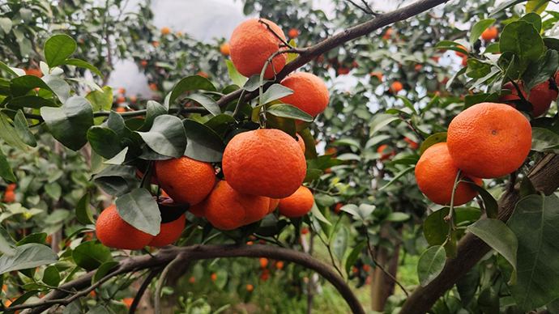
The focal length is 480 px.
Operator: Give me the depth of pixel (x=550, y=261). (in inches) A rough figure will do.
Robot: roughly 15 in
Operator: Compute the depth of the green leaf seen at (x=497, y=239) in camera coordinates. (in inches) A rough figure will do.
Robot: roughly 15 in
Operator: What's the camera depth reading for the ripe orange fruit seen at (x=489, y=140), in inches? A rough figure will do.
Robot: roughly 16 in
Operator: Tell me the distance from the viewpoint to pixel (x=264, y=48). (in inches) A rough figure will do.
Robot: roughly 19 in
Operator: What is the distance between pixel (x=264, y=48) and pixel (x=526, y=61), measured point to point, in inches? A rough figure will do.
Robot: roughly 10 in
Operator: How far off is pixel (x=243, y=148) from whoever took this picture, in inches? A rough figure will do.
Robot: roughly 16 in
Operator: how far away is the ripe orange fruit seen at (x=489, y=140) from the green leaf seen at (x=497, y=239)
(in inches) A rough figure will do.
Robot: roughly 3 in
Operator: Give me the direct distance from pixel (x=550, y=261) to pixel (x=243, y=148). (in inches) A rough figure will do.
Robot: roughly 10 in
